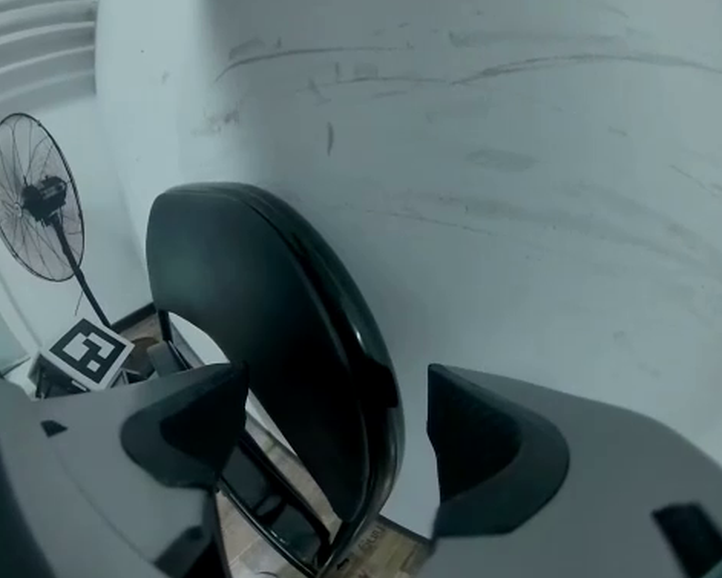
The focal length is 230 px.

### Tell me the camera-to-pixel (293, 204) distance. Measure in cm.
12.6

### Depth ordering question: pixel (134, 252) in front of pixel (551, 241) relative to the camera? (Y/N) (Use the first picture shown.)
N

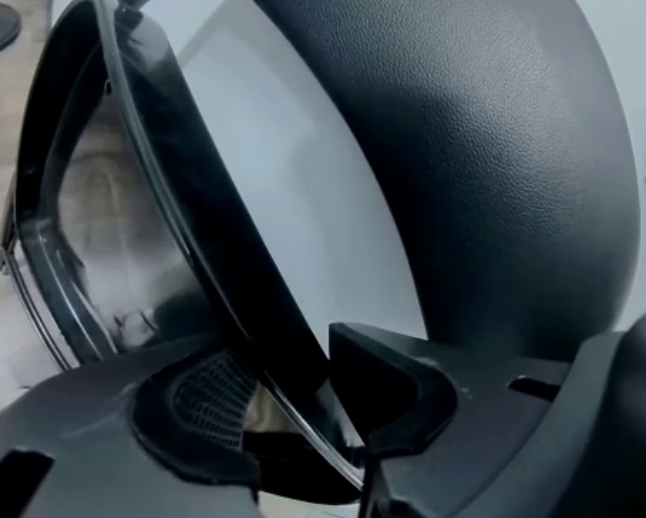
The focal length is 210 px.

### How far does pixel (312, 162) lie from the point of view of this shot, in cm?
15.2

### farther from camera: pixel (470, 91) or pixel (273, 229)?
pixel (273, 229)

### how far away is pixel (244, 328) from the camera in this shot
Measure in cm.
7.8

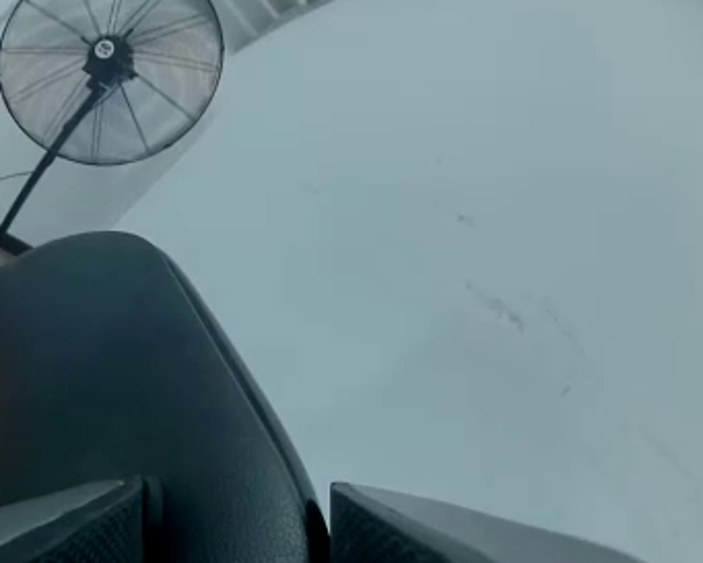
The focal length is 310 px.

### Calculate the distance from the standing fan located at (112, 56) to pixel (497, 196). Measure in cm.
118.4

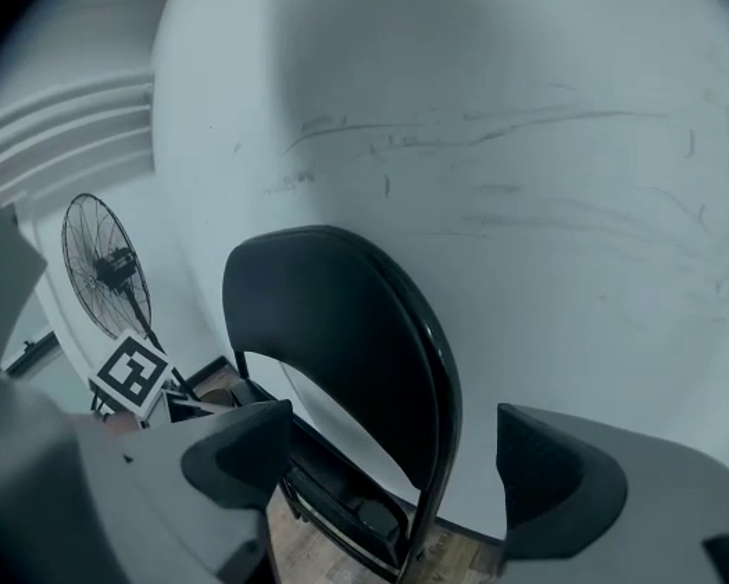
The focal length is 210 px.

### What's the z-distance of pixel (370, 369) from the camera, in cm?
15.7

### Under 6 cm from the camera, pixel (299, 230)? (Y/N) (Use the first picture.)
N

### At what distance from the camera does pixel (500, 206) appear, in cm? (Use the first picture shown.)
7.3

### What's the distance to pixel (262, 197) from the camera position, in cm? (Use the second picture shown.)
17.5

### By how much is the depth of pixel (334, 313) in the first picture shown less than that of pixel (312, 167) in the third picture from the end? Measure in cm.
5.0

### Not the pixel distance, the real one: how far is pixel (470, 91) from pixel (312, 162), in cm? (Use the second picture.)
12.1

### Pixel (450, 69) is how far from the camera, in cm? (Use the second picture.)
9.8

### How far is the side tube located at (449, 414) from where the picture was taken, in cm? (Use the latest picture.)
11.6

